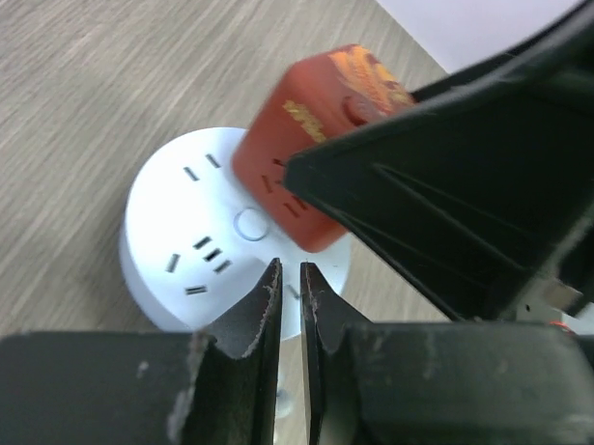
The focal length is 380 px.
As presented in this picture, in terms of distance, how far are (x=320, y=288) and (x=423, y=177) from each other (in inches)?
1.66

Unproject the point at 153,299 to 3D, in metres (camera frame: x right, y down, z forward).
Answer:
(-0.054, 0.029, 0.142)

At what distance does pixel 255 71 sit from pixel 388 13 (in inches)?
7.21

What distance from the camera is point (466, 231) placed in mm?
98

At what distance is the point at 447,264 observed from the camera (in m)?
0.107

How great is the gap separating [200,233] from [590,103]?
129 millimetres

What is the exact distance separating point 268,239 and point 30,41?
15.7 cm

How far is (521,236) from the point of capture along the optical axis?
9.2 cm

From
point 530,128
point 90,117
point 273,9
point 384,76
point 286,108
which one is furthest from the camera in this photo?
point 273,9

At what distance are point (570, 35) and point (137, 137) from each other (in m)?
0.192

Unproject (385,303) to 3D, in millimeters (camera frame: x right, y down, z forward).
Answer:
(62, 57, 264)

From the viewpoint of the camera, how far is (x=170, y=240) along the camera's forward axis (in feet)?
0.487

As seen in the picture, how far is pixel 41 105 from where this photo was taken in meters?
0.183

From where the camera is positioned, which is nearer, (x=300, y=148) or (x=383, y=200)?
(x=383, y=200)

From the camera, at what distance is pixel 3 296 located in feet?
0.517

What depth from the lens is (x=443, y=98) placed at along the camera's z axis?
0.302 feet

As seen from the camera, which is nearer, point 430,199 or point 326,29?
point 430,199

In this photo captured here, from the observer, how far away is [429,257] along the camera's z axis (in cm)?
11.1

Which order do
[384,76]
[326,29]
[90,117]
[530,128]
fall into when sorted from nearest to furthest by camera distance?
1. [530,128]
2. [384,76]
3. [90,117]
4. [326,29]

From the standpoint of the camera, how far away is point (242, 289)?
15.4cm

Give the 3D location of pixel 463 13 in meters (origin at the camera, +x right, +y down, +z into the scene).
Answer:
(0.171, -0.216, 0.383)

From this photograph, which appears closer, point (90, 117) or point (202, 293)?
point (202, 293)

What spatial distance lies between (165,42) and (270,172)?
138 mm
